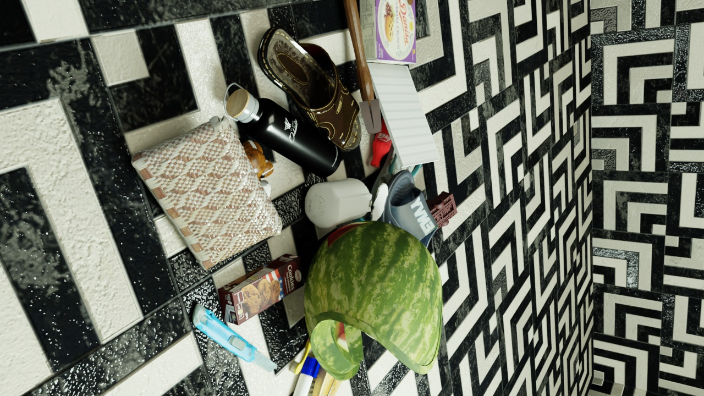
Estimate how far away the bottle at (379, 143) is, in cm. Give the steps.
Edges: (383, 118), (375, 167)
Actual span across the view ≈ 9.9 cm
Span in the image = sqrt((383 - 375)^2 + (167 - 118)^2) = 50 px
Focal length ≈ 500 px
Depth = focal length * actual span / span in the image = 500 * 9.9 / 50 = 99.0 cm
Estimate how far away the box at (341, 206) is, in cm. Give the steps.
Edges: (304, 207), (388, 194)
Actual span across the view ≈ 14.8 cm
Span in the image = sqrt((388 - 304)^2 + (207 - 194)^2) = 85 px
Depth = focal length * actual span / span in the image = 500 * 14.8 / 85 = 87.1 cm
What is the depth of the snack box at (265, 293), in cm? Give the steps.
Edges: (222, 310), (300, 268)
Actual span across the view ≈ 13.5 cm
Span in the image = sqrt((300 - 222)^2 + (310 - 268)^2) = 89 px
Depth = focal length * actual span / span in the image = 500 * 13.5 / 89 = 75.8 cm
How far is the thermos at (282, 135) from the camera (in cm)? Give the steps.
Edges: (225, 95), (337, 168)
Actual span across the view ≈ 20.0 cm
Span in the image = sqrt((337 - 225)^2 + (168 - 95)^2) = 134 px
Depth = focal length * actual span / span in the image = 500 * 20.0 / 134 = 74.6 cm
